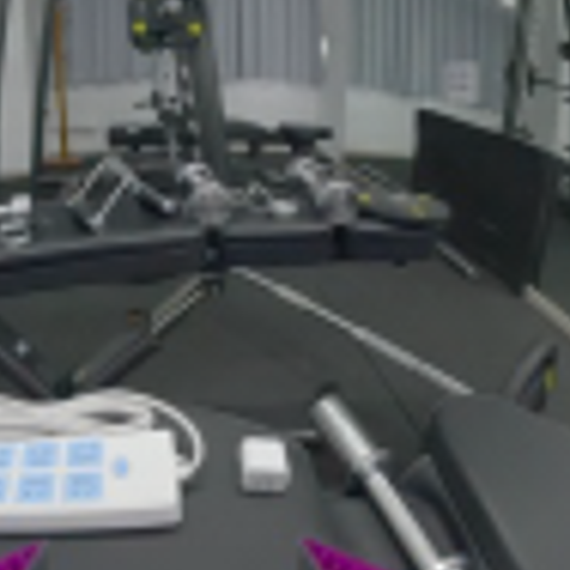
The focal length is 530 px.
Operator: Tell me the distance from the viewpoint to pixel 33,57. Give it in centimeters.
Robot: around 347.6 centimeters
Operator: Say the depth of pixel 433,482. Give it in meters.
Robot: around 0.566 meters
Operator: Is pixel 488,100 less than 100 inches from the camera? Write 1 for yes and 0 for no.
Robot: 0
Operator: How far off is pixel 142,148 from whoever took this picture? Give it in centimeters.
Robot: around 271.9 centimeters
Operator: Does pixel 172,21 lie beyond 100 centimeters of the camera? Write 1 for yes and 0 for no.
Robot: 1
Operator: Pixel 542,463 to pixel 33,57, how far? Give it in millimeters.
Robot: around 4138 millimeters
